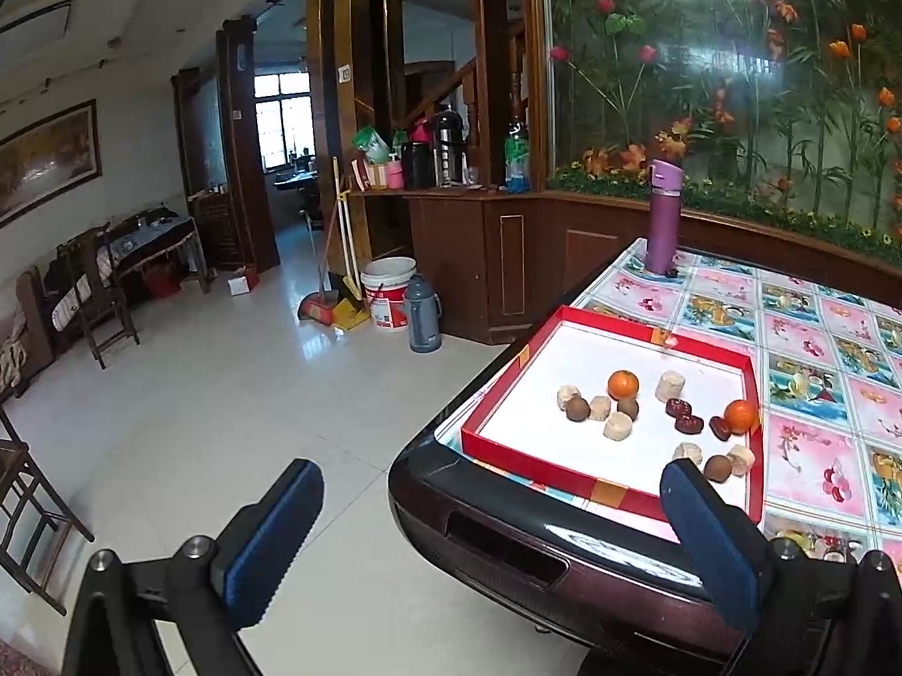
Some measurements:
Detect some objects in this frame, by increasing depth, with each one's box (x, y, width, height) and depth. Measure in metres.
beige cylindrical snack: [727, 444, 28, 33]; 0.286 m
brown round nut: [703, 455, 30, 28]; 0.290 m
beige cylindrical snack: [672, 442, 31, 24]; 0.299 m
brown round nut: [708, 416, 23, 26]; 0.341 m
brown round nut: [675, 415, 30, 20]; 0.343 m
beige cylindrical snack: [603, 412, 30, 29]; 0.343 m
brown round nut: [665, 398, 27, 20]; 0.361 m
brown round nut: [565, 395, 25, 27]; 0.363 m
red shallow box: [461, 307, 303, 216]; 0.365 m
beige cylindrical snack: [589, 395, 23, 27]; 0.365 m
beige cylindrical snack: [655, 370, 31, 33]; 0.376 m
purple bottle: [645, 160, 38, 115]; 0.652 m
blue-gray thermos: [404, 274, 38, 79]; 1.793 m
white red bucket: [360, 257, 56, 74]; 1.947 m

